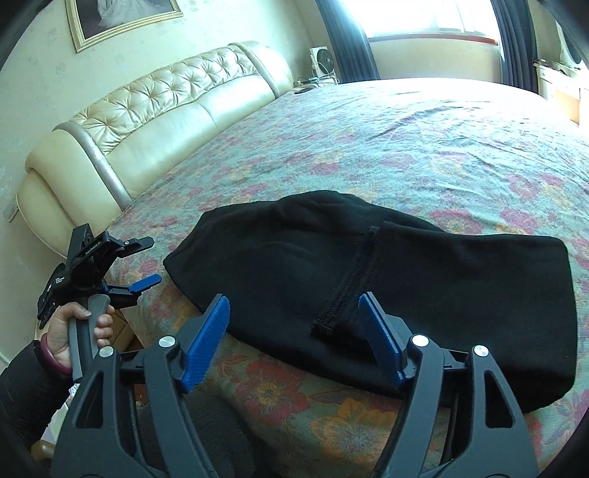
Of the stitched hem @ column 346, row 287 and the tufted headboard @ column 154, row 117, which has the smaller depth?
stitched hem
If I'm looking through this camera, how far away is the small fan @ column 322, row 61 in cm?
204
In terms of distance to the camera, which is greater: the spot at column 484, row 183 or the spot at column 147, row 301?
spot at column 147, row 301
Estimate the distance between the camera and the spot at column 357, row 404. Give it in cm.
16
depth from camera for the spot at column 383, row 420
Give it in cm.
14
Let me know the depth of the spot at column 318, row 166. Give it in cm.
48
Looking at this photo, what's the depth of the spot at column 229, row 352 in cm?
23
